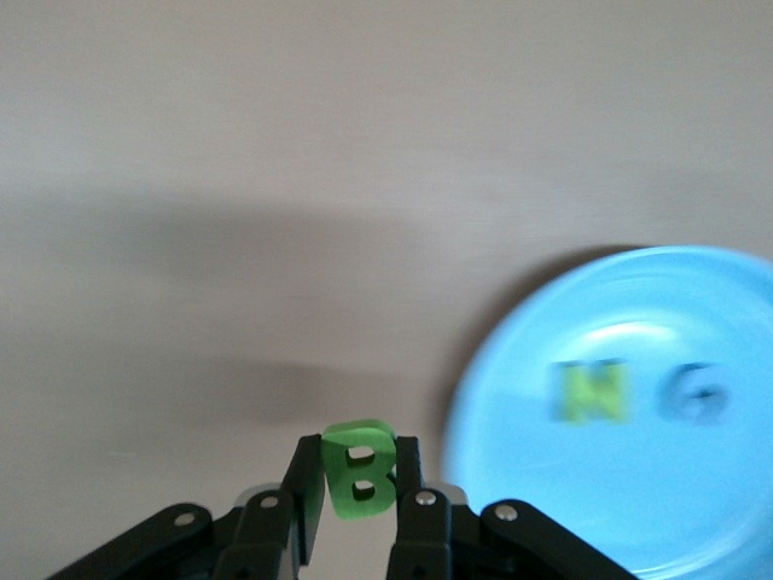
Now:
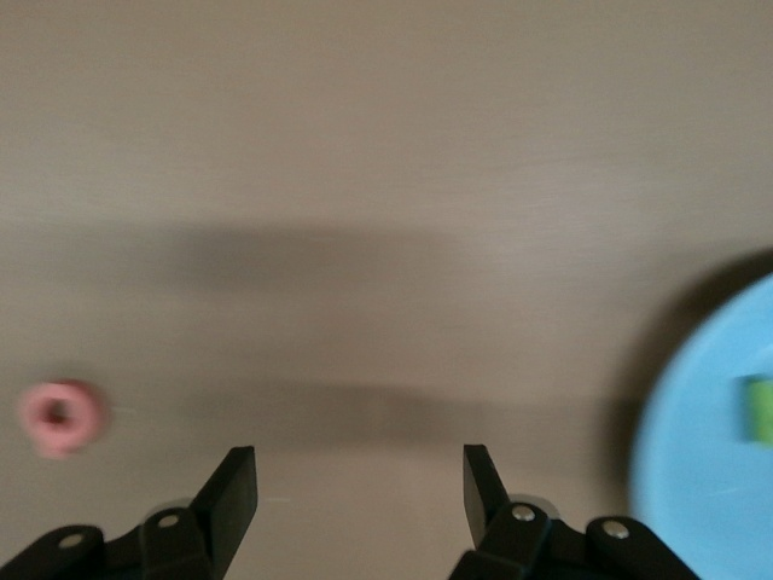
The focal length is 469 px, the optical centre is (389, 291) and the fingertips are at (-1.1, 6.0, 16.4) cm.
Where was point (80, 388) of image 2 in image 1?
out of view
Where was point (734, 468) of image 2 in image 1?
[546, 445]
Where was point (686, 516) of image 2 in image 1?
[500, 488]
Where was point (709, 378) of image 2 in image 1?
[528, 363]
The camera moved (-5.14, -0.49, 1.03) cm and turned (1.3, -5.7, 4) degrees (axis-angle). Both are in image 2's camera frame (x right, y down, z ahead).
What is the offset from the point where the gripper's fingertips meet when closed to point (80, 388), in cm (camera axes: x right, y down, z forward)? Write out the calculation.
Match in image 1: out of view, so can't triangulate
Depth ≈ 22.8 cm
Right of the camera ≈ -15.2 cm
Down from the camera ≈ 4.8 cm
Offset = (right, down, depth) − fingertips = (-15.2, 4.8, 22.8) − (-1.1, 6.0, 16.4) = (-14.1, -1.2, 6.4) cm
Between the fingers? no
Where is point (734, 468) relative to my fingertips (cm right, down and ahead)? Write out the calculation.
Match in image 1: (546, 445)
Lens distortion: small
Without the rotation = (546, 445) rotated by (-1.3, 5.7, -4) degrees = (613, 450)
Shift in x = 613 − 734 = -121 px
Pixels from centre = 613 − 389 = 224 px
Depth = (focal length × move right − pixels from centre × move ahead) ÷ shift = (469 × (-5.14) − 224 × 1.03) ÷ (-121) = (-2410.66 − 230.72) ÷ (-121) = -2641.38 ÷ (-121) = 21.8 cm
Right of the camera ≈ 16.3 cm
Down from the camera ≈ 8.3 cm
Offset = (right, down, depth) − fingertips = (16.3, 8.3, 21.8) − (-1.1, 6.0, 16.4) = (17.4, 2.3, 5.4) cm
Between the fingers? no
